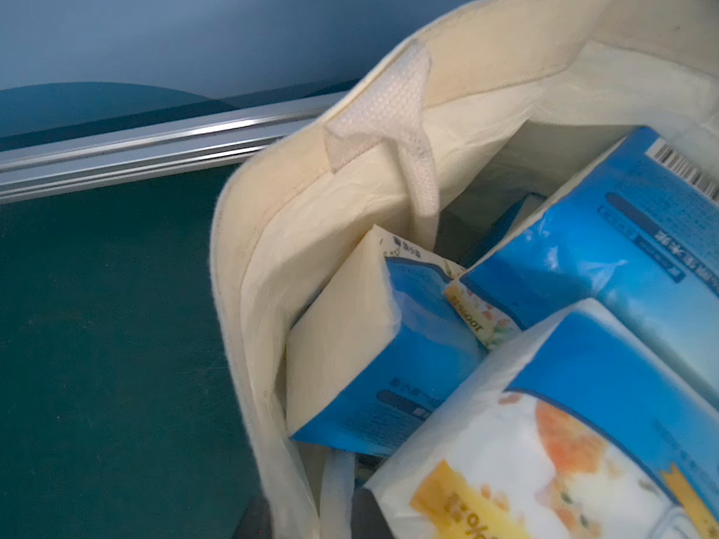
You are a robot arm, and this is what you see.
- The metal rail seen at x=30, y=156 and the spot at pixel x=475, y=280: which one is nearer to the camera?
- the spot at pixel x=475, y=280
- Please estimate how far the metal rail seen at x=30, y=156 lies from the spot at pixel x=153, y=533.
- 34.0 centimeters
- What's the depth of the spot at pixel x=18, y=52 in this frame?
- 25.8 centimeters
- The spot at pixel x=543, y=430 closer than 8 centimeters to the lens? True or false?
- false
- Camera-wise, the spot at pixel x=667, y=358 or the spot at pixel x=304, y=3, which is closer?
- the spot at pixel x=667, y=358
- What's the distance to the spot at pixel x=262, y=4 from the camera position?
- 27.6 centimeters
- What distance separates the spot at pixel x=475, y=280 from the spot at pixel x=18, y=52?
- 35.2 centimeters
